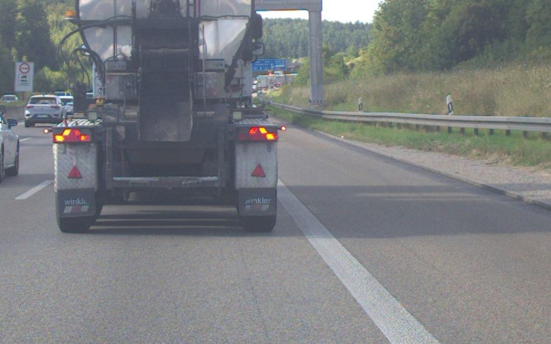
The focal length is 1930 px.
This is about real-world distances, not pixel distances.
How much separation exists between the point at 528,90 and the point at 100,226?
40.4 metres

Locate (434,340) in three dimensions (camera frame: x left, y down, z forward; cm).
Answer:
(-99, 104, 1203)

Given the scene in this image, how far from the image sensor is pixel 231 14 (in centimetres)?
2104

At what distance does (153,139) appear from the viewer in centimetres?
2047

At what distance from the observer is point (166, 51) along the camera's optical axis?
68.6 ft

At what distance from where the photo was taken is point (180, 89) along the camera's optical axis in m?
20.9

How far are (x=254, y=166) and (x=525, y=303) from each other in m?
6.66

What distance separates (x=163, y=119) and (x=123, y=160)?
4002 mm

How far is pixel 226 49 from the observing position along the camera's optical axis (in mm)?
21158

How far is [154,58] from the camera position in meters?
20.9

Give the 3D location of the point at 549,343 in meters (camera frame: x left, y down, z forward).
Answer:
(-1.70, 1.05, 12.02)

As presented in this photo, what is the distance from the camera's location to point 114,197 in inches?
832

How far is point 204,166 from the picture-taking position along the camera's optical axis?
814 inches

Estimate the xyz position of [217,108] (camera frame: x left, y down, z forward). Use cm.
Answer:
(63, -67, 2073)

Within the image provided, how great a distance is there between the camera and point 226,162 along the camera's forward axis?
20.8 meters

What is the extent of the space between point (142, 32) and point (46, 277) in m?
5.59
